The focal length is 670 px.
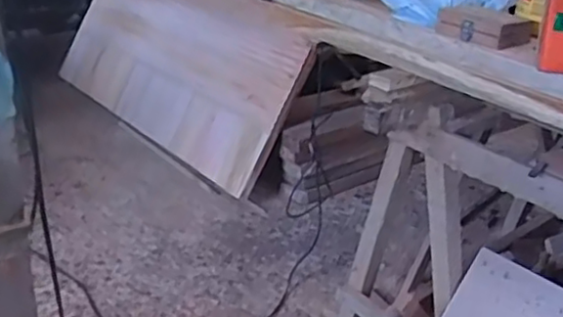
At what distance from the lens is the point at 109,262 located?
2.325 meters

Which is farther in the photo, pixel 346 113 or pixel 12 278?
pixel 346 113

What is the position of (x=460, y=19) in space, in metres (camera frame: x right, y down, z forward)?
(0.376, -0.292, 1.359)

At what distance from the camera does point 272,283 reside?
7.315ft

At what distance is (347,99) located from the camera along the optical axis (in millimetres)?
2960

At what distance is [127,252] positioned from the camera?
2396mm

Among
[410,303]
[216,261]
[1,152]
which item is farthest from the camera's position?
[216,261]

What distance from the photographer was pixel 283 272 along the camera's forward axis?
7.531 feet

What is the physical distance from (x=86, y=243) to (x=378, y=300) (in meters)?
1.057

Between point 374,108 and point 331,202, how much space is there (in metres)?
1.289

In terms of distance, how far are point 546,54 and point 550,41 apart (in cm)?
3.1

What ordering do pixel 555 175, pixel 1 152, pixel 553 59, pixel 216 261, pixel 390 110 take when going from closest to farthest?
1. pixel 1 152
2. pixel 553 59
3. pixel 555 175
4. pixel 390 110
5. pixel 216 261

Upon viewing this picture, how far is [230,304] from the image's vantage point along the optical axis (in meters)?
2.121

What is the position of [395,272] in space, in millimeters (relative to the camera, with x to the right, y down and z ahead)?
(398, 397, 2291)

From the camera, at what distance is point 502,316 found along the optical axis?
4.958 ft

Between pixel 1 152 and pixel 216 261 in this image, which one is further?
pixel 216 261

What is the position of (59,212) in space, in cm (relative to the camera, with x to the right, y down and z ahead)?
(-85.4, 21.1, 271.4)

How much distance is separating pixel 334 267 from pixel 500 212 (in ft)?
2.511

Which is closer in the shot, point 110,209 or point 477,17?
point 477,17

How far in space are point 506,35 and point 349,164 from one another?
4.793 ft

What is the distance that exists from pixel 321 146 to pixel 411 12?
118.7 cm

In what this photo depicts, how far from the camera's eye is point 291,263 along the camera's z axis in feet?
7.685

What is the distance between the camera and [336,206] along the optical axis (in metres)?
2.675
